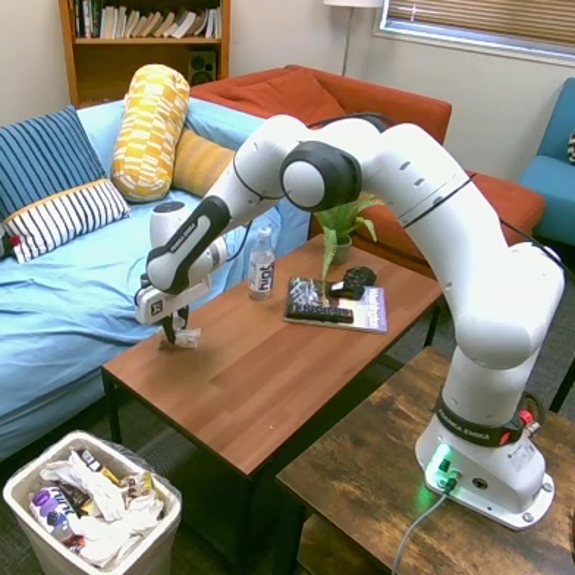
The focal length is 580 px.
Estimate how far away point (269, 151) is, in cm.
92.0
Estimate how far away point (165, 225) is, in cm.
118.0
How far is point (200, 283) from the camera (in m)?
1.344
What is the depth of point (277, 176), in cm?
93.8
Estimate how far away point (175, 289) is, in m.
1.116
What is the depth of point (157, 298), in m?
1.265
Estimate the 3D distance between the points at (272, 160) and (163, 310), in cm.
48.8
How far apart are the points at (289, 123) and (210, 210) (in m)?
0.195
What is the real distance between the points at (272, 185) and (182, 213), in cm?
27.8
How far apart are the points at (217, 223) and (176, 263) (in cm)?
12.8
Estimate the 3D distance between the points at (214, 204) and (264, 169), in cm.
10.9
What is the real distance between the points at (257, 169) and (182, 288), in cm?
28.6
